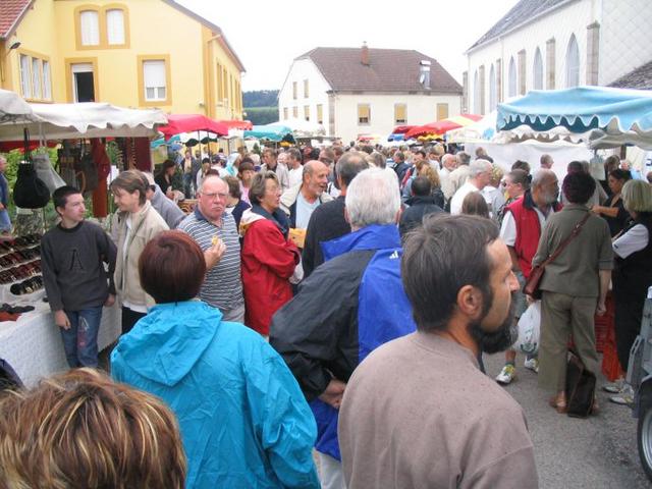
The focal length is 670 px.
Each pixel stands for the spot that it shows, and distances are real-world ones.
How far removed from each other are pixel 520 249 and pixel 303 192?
7.16 feet

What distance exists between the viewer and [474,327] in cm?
174

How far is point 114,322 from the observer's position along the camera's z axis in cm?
704

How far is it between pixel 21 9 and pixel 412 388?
28.1m

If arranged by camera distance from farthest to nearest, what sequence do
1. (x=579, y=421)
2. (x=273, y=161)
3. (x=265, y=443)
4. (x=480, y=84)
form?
(x=480, y=84)
(x=273, y=161)
(x=579, y=421)
(x=265, y=443)

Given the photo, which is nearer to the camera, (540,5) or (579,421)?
(579,421)

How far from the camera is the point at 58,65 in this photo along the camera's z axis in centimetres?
3155

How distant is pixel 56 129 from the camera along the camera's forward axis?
746 cm

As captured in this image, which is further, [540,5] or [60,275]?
[540,5]

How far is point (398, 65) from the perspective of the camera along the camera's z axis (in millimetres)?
67312

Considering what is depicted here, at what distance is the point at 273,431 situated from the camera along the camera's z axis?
2311mm

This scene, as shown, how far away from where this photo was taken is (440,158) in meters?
17.1

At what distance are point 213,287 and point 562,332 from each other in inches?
111

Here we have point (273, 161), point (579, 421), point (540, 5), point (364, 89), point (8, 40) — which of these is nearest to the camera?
point (579, 421)

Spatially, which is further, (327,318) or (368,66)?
(368,66)

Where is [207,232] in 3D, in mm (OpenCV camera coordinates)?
(-878, -87, 4973)

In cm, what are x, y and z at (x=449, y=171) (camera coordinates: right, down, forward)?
(249, -146, 1352)

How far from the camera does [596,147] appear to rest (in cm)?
812

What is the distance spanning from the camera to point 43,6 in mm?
29469

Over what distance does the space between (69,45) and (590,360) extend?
104ft

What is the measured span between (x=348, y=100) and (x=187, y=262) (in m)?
61.5

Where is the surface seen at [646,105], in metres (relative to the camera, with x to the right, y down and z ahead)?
(2.32, -1.01, 4.86)

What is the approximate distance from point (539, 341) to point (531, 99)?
2176mm
